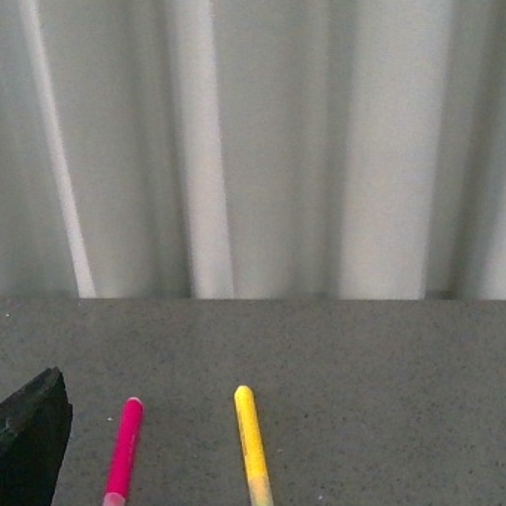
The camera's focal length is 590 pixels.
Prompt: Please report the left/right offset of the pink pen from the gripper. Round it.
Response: It comes to 4 in to the left.

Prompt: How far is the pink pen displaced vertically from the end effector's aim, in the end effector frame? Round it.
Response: Go 11 in down.

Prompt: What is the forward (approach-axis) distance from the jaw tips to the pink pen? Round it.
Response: About 8 in along the axis.

